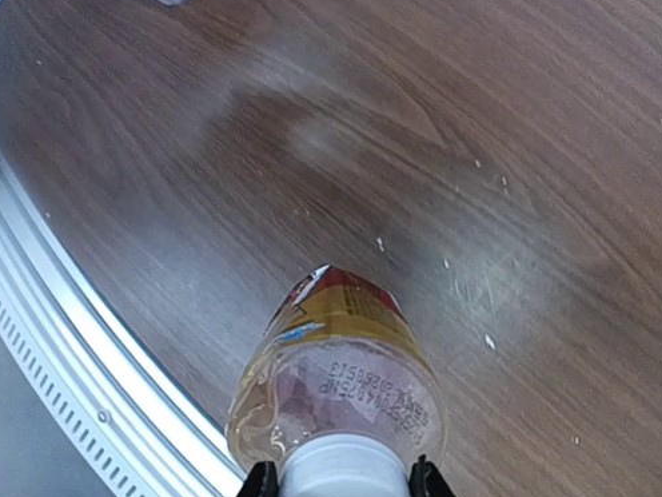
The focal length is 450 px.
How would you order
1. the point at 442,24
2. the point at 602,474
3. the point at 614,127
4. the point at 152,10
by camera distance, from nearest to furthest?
1. the point at 602,474
2. the point at 614,127
3. the point at 442,24
4. the point at 152,10

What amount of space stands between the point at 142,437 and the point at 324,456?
12.32 inches

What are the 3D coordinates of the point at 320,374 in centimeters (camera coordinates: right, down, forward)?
(-0.3, 3.2, 11.1)

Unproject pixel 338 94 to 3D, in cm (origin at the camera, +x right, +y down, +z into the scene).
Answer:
(0.6, -11.8, 33.4)

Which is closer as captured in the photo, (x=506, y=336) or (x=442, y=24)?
(x=506, y=336)

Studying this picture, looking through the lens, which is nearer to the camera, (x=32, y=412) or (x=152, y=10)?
(x=32, y=412)

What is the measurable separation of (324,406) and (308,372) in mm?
11

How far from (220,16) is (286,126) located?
0.14m

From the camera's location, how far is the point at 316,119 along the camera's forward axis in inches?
13.17

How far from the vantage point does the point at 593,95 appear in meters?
0.29

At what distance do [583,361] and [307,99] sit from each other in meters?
0.28

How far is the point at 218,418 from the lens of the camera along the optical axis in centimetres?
32.2

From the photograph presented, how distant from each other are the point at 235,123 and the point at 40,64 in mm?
281

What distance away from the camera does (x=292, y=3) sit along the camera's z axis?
353mm

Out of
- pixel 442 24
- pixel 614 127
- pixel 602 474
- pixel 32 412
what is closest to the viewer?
pixel 602 474

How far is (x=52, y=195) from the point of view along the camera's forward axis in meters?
0.38

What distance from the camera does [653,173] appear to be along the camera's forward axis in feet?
0.92

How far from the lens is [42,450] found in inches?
13.69

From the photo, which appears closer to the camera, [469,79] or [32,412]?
[469,79]

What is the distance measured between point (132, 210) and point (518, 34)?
0.35 meters

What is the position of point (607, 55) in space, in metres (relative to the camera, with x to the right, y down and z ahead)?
(0.223, -0.155, 0.295)

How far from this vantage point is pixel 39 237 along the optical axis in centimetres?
37.6

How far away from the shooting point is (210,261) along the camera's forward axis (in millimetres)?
338
